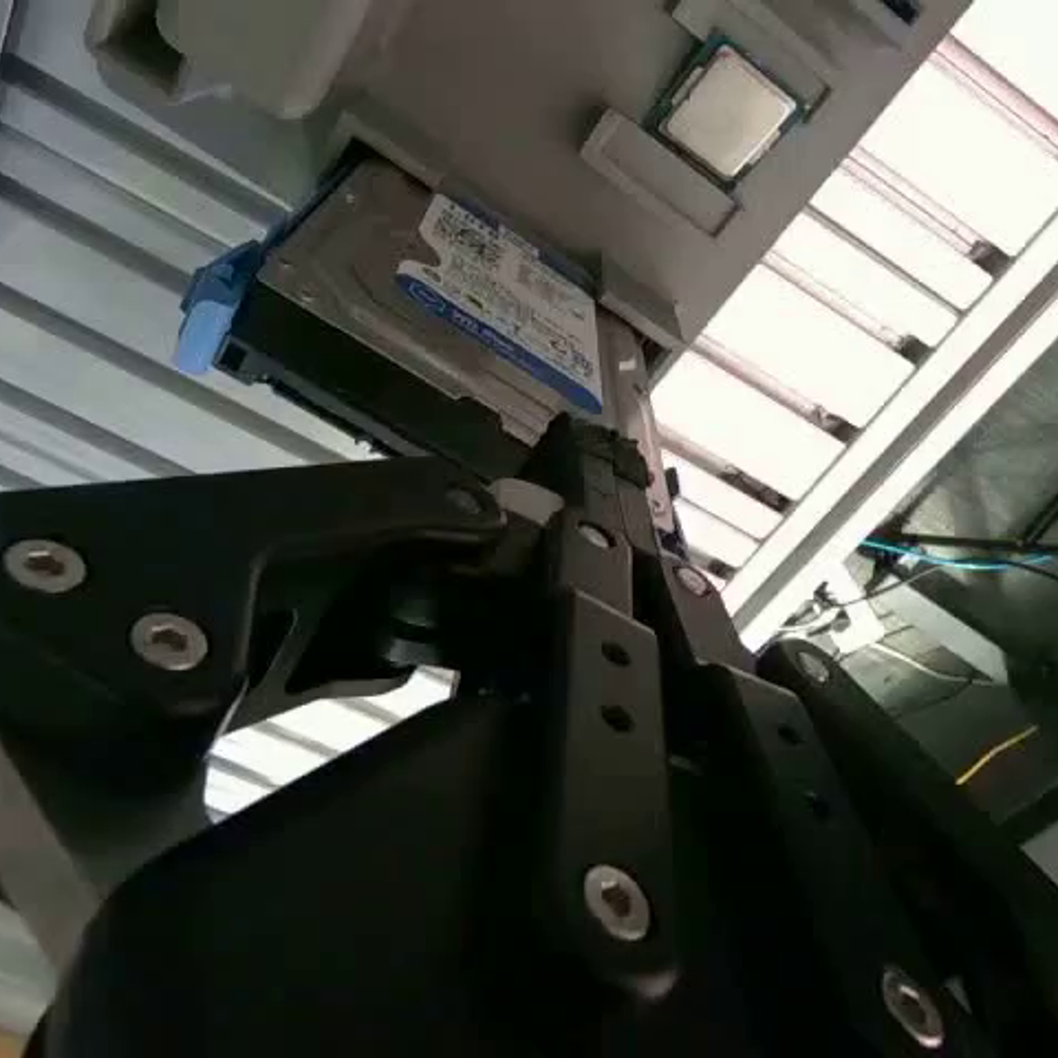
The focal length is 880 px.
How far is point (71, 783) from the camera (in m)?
0.068
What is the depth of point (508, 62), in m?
0.271
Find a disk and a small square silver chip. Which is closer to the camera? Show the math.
Disk: pixel (468, 298), depth ≈ 21.6 cm
Small square silver chip: pixel (728, 113), depth ≈ 27.0 cm
Compare the depths: 21.6 < 27.0
Closer: disk
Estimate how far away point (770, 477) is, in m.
0.361
